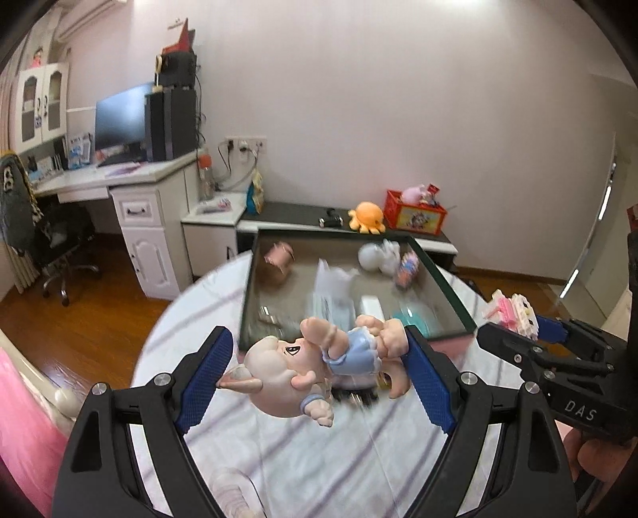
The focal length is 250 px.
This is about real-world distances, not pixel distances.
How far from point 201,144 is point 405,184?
1256 millimetres

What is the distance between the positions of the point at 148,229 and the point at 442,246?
4.907 ft

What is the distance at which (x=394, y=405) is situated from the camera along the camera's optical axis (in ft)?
0.734

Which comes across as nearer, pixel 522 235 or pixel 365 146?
pixel 365 146

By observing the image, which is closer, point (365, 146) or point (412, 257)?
point (412, 257)

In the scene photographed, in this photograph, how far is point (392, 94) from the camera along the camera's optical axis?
1073mm

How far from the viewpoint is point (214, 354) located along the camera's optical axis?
0.283 feet

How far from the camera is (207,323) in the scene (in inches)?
11.48

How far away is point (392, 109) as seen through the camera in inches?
44.33

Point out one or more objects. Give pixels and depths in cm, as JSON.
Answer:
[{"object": "pink pig figurine", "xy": [315, 362], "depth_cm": 9.4}]

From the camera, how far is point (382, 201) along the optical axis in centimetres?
143.9

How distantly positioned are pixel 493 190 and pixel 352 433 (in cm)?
182.1

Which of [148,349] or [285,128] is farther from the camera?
[285,128]

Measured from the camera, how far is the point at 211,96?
3.515ft

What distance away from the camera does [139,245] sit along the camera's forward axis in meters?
0.996

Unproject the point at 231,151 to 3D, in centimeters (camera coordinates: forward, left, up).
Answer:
(125.9, 46.9, 63.7)

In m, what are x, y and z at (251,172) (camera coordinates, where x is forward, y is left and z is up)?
(1.332, 0.355, 0.520)

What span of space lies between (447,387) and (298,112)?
1392mm
